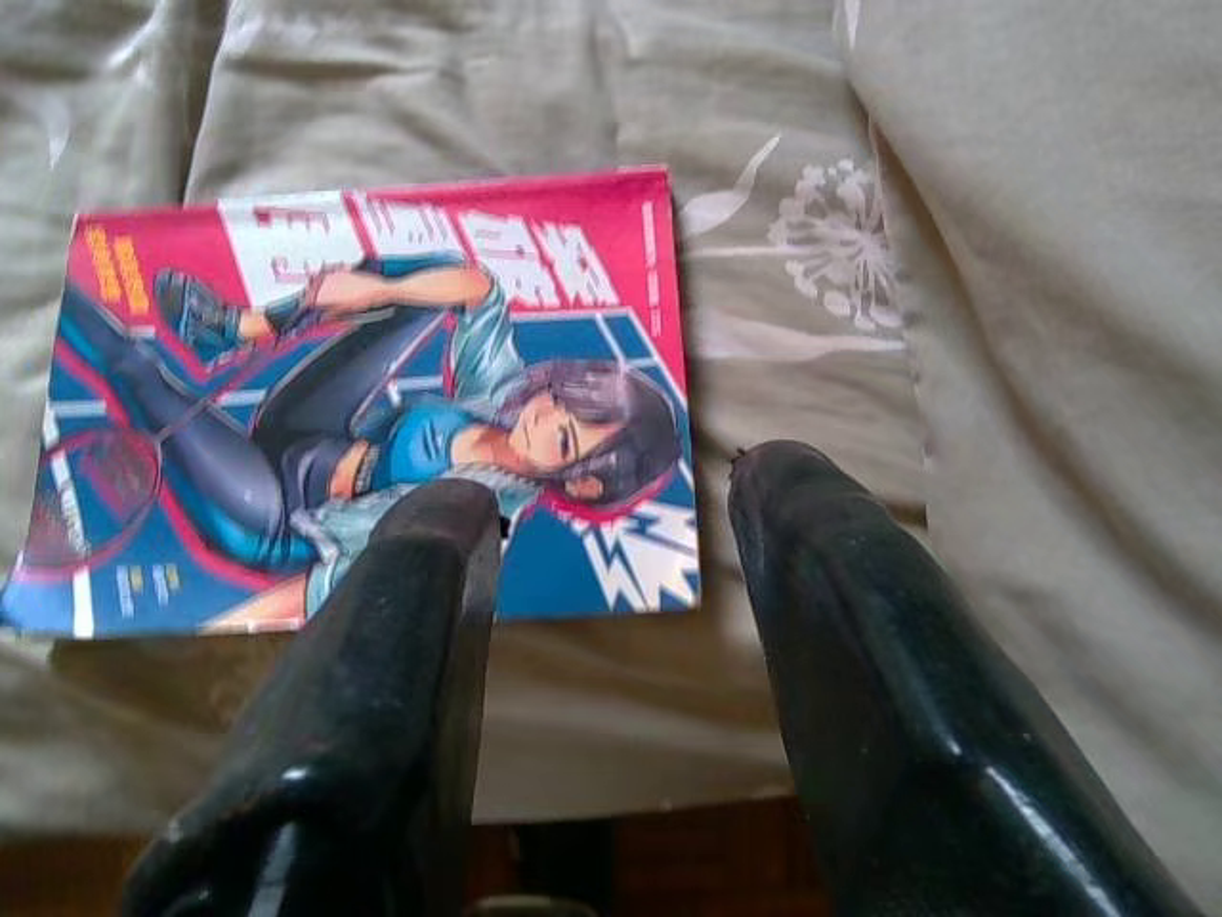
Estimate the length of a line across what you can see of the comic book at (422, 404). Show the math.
Real size ≈ 20.3 cm
Edges: (42, 429), (684, 387)
Apparent size = √((684 − 42)² + (429 − 387)²) = 643 px
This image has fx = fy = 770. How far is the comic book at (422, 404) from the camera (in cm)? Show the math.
Depth = focal length × real size / apparent size = 770 × 20.3 / 643 = 24.3 cm
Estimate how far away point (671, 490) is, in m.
0.23
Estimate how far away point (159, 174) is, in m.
0.27
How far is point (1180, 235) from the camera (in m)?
0.16
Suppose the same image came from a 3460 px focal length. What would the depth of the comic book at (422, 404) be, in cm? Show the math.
Depth = focal length × real size / apparent size = 3460 × 20.3 / 643 = 109.2 cm
